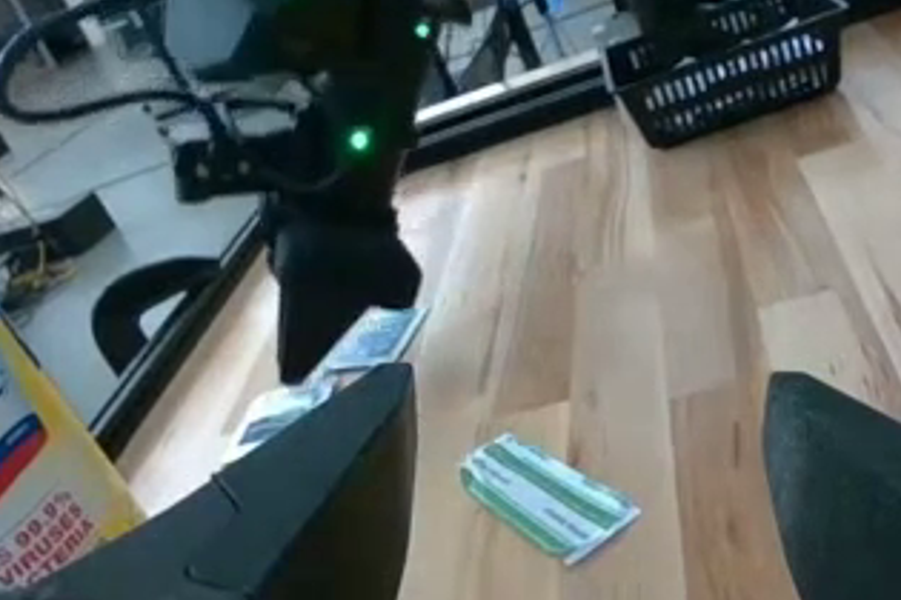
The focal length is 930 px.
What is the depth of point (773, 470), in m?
0.105
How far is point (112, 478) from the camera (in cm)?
40.7
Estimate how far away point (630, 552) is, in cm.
32.6
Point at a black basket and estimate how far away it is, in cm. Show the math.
Pixel: (693, 95)
Edges: (625, 103), (842, 22)
Apparent size = √((842 − 625)² + (103 − 22)²) = 232 px
Real size ≈ 15.6 cm
Depth = focal length × real size ÷ apparent size = 930 × 15.6 ÷ 232 = 62.5 cm
